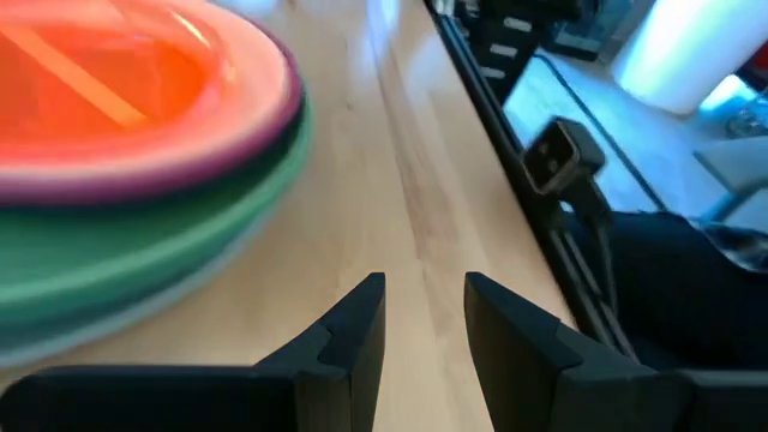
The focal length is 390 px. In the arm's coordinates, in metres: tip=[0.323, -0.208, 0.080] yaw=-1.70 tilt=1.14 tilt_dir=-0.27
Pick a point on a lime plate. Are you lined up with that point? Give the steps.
Lime plate: pixel (108, 239)
Going straight down, the gripper lands at: (347, 400)
Gap right in the image ≈ -0.104 m
Gap up in the image ≈ 0.031 m
Image right, in the arm's axes = (cos(yaw), sin(yaw)) = (cos(-1.70), sin(-1.70)) = (-0.129, -0.992)
Image up, in the arm's axes = (-sin(yaw), cos(yaw)) = (0.992, -0.129)
Move = gap right × image right + gap up × image up = -0.104 × (-0.129, -0.992) + 0.031 × (0.992, -0.129) = (0.044, 0.099) m
New position = tip + move = (0.323, -0.208) + (0.044, 0.099) = (0.367, -0.109) m
Distance to move = √(0.044² + 0.099²) = 0.108 m
Lined up (within 0.02 m)? 0.108 ≥ 0.02, so no
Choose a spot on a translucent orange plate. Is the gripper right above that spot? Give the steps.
Translucent orange plate: pixel (150, 85)
Going straight down, the gripper lands at: (347, 400)
Gap right in the image ≈ -0.132 m
Gap up in the image ≈ 0.136 m
Image right, in the arm's axes = (cos(yaw), sin(yaw)) = (cos(-1.70), sin(-1.70)) = (-0.129, -0.992)
Image up, in the arm's axes = (-sin(yaw), cos(yaw)) = (0.992, -0.129)
Move = gap right × image right + gap up × image up = -0.132 × (-0.129, -0.992) + 0.136 × (0.992, -0.129) = (0.152, 0.113) m
New position = tip + move = (0.323, -0.208) + (0.152, 0.113) = (0.475, -0.095) m
Distance to move = √(0.152² + 0.113²) = 0.189 m
Lined up (within 0.02 m)? 0.189 ≥ 0.02, so no
